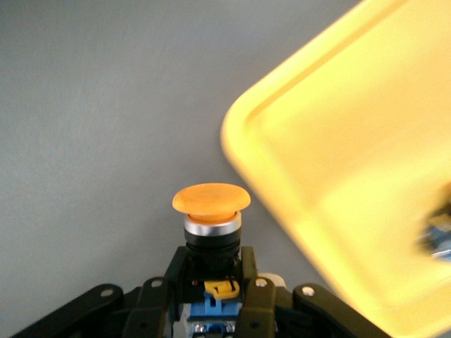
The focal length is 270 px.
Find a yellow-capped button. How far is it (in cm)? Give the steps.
Position in the image: (223, 290)
Endpoints: (206, 290), (239, 290)
Size in pixels = 239 - 206 = 33 px
Physical size ≈ 1.6 cm
Distance = focal length × physical size / size in pixels = 270 × 1.6 / 33 = 13.1 cm
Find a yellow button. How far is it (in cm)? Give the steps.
Position in the image: (212, 203)
Endpoints: (173, 203), (249, 203)
Size in pixels = 249 - 173 = 76 px
Physical size ≈ 4.1 cm
Distance = focal length × physical size / size in pixels = 270 × 4.1 / 76 = 14.6 cm
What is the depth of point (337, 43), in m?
0.204
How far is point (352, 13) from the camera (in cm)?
19.7
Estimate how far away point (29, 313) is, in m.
0.320
